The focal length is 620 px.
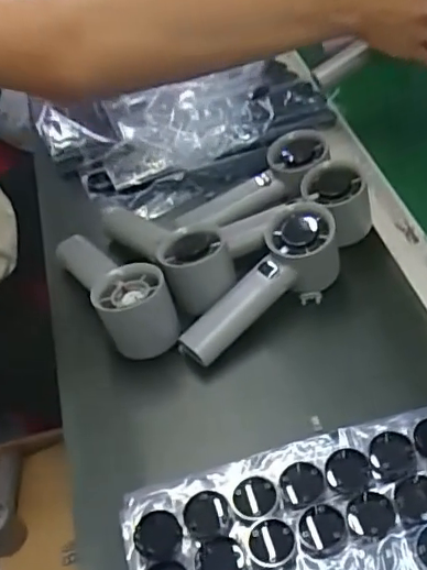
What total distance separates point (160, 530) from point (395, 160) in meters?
0.53

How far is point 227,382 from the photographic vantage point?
488mm

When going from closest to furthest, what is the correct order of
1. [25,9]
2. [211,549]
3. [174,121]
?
[211,549] < [25,9] < [174,121]

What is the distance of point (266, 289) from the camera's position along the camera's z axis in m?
0.50

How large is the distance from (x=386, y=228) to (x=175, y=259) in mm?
200

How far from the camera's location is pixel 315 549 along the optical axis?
352 mm

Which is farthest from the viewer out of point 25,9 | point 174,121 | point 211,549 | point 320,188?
point 174,121

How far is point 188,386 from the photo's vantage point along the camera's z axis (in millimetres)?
497

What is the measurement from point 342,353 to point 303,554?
0.18 m

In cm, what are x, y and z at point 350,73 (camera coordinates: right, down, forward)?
(14.6, -22.1, 66.6)

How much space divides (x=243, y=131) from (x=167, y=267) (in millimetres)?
242

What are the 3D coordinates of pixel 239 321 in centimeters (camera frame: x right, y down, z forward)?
(2.1, 3.0, 49.2)

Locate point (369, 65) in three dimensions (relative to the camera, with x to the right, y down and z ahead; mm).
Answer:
(162, -224, 649)

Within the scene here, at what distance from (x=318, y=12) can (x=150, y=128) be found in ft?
0.72

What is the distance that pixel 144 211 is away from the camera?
61.7 cm

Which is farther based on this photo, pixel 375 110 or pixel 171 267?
pixel 375 110

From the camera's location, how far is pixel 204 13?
1.686 feet

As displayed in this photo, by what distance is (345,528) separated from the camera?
0.36 meters

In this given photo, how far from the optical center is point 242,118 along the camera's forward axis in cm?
68.5

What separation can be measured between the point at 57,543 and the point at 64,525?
0.085ft

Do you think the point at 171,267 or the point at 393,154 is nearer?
the point at 171,267

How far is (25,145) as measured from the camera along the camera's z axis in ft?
4.15

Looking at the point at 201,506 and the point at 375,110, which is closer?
the point at 201,506
